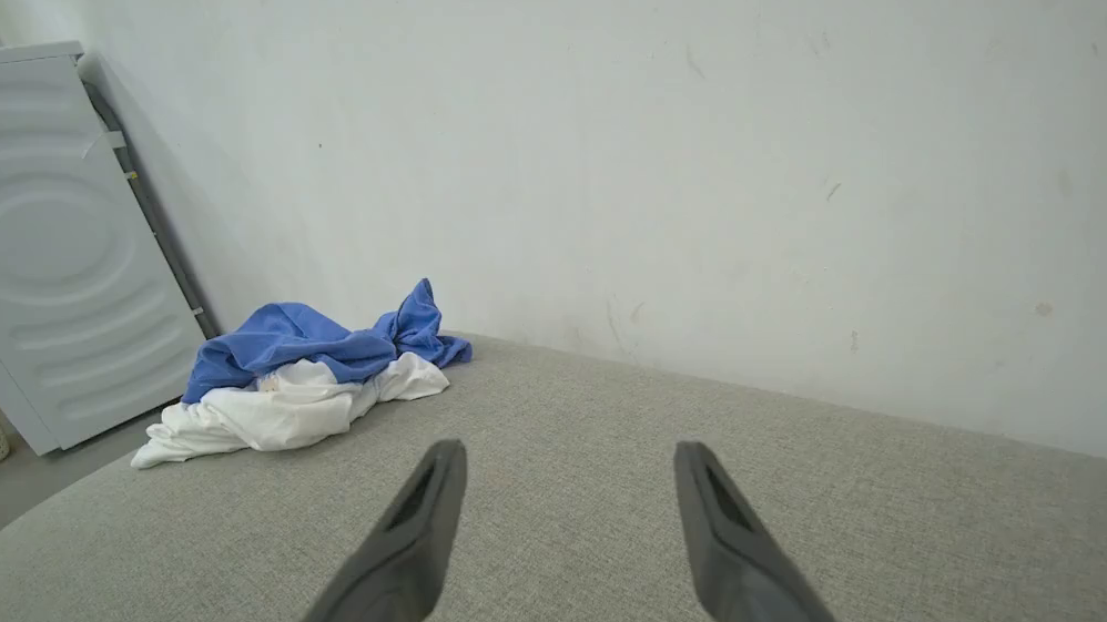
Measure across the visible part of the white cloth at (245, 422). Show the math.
Physical size ≈ 25.8 cm
Opposite edges: (132, 460), (428, 361)
Apparent size = sqrt((428 - 132)^2 + (460 - 361)^2) = 312 px
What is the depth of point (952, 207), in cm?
38.5
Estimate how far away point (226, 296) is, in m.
1.511
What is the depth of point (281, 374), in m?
0.403
